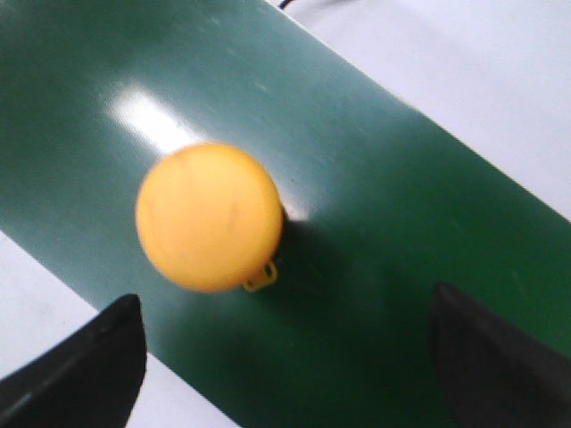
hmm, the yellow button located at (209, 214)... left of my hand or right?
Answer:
I'd say left.
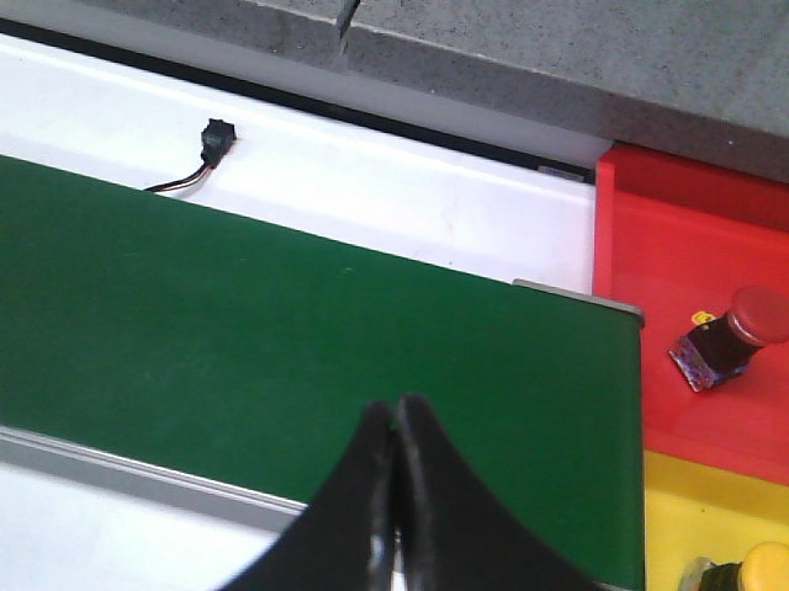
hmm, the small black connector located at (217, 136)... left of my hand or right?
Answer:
I'd say left.
